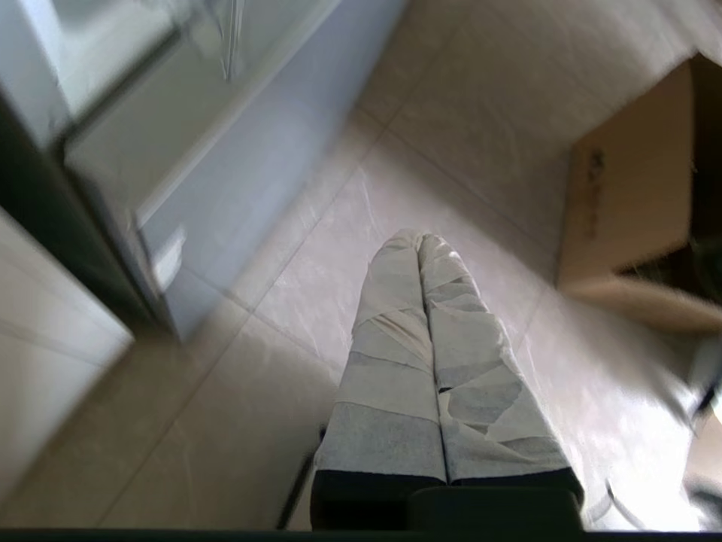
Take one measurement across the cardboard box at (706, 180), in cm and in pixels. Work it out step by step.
Real size ~ 64.9 cm
Edge pixels: (688, 331), (721, 67)
Apparent size = sqrt((721 - 688)**2 + (331 - 67)**2) = 266 px
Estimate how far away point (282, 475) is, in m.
1.027
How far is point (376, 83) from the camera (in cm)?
133.9
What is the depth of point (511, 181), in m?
1.405
